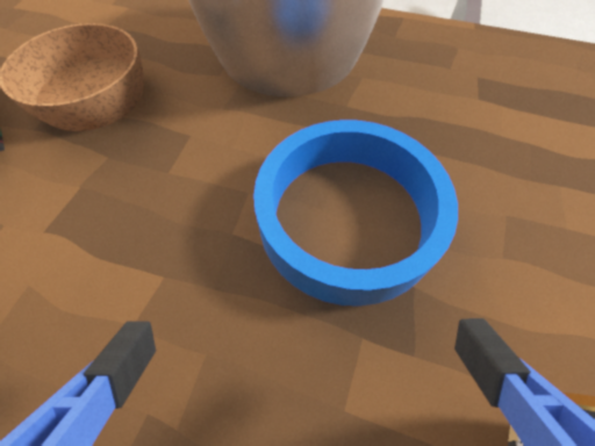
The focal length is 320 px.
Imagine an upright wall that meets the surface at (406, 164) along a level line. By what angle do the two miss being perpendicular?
90°

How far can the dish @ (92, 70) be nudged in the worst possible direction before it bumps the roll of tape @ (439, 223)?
10.4 cm

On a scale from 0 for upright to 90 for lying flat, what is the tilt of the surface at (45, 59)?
14°

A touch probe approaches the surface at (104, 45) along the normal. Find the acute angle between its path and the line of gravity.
75°

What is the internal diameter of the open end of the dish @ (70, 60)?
7.5 cm

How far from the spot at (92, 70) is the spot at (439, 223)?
24.4 cm

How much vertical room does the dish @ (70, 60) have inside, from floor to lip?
2.1 cm

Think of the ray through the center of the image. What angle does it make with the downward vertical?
29°

